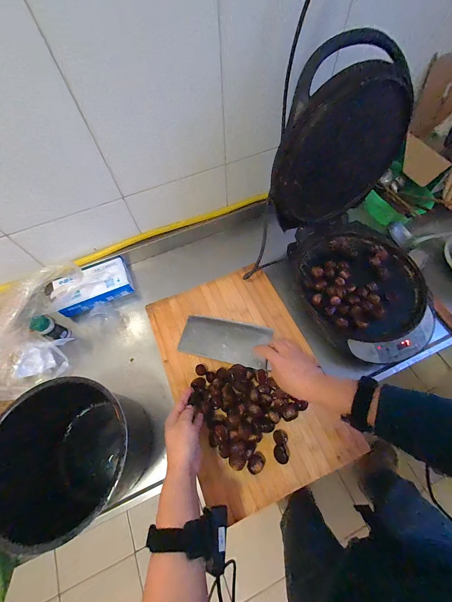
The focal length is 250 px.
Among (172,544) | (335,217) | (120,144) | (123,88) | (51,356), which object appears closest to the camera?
(172,544)

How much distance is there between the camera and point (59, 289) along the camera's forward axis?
2.002ft

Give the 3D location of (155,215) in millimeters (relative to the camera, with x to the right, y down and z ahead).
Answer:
(-185, -227, 662)

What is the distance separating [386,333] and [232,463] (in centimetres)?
41.2

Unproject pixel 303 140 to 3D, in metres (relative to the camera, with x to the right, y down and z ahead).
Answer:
(0.140, -0.289, 0.451)

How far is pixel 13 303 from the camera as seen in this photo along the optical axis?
500mm

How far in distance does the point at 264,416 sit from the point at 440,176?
77.8cm

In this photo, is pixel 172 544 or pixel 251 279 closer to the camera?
pixel 172 544

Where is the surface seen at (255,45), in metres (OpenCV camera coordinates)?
(0.050, -0.434, 0.427)

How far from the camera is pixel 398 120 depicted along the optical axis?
0.486 m

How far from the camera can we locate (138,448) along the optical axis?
48.9cm

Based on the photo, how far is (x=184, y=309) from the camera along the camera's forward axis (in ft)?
2.015

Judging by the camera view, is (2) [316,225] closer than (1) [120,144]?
No

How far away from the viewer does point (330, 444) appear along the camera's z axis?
47.6 centimetres

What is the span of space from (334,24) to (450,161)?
0.451m

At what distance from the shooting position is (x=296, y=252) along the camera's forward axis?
0.634 meters

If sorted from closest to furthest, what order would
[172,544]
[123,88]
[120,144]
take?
[172,544]
[123,88]
[120,144]

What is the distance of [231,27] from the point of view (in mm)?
406

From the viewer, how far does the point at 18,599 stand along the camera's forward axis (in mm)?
958

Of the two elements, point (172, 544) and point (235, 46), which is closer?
point (172, 544)

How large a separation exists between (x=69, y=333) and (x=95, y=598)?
1226mm

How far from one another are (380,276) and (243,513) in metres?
0.569

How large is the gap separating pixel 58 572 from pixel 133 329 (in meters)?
1.159
